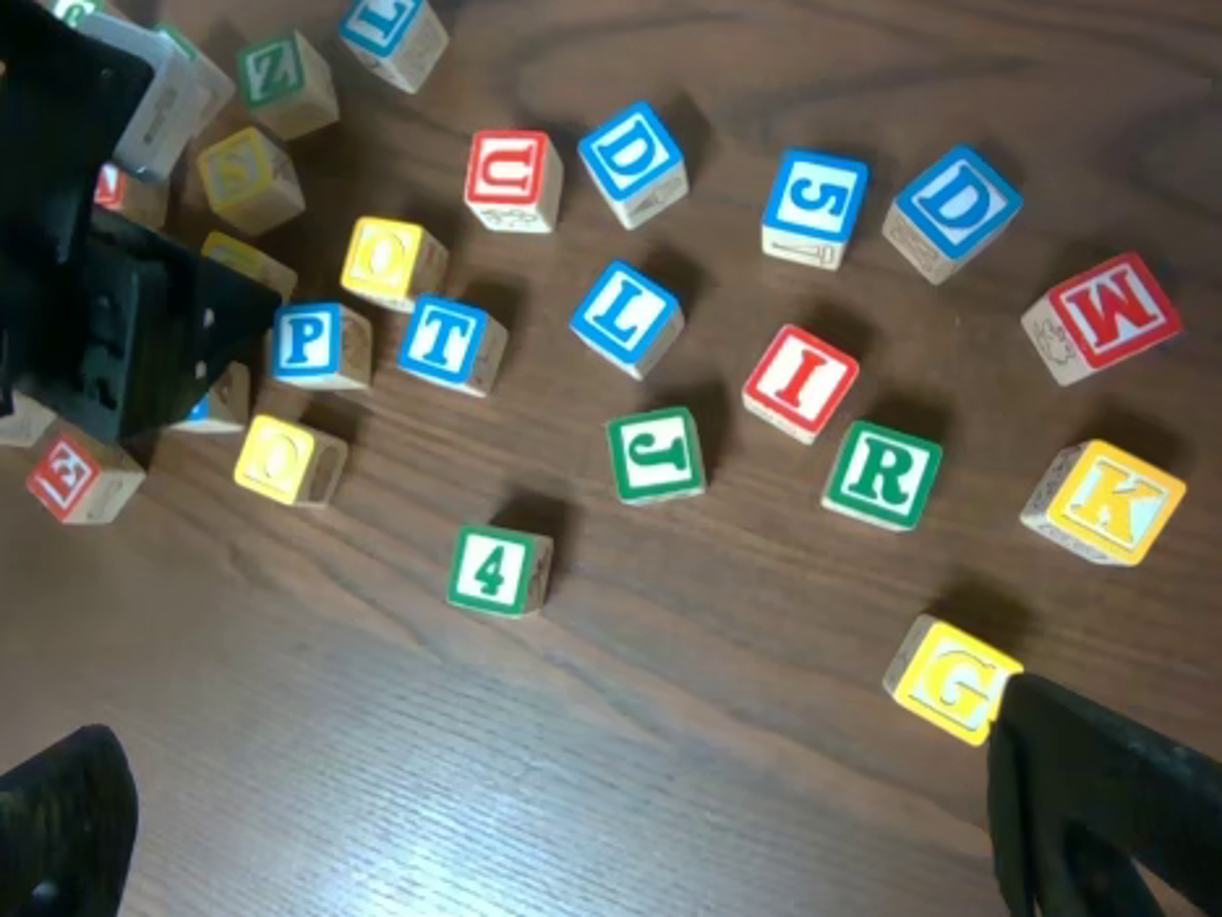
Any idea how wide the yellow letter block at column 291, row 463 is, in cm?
Approx. 4.0cm.

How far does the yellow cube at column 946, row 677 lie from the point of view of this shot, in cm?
Approx. 27.0cm.

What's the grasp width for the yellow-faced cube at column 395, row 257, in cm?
Approx. 3.8cm.

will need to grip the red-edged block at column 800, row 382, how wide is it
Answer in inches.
Approx. 1.1in.

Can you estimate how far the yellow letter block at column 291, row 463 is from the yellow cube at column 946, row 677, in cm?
Approx. 25.0cm.

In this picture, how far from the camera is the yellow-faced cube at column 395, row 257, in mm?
Approx. 337mm.

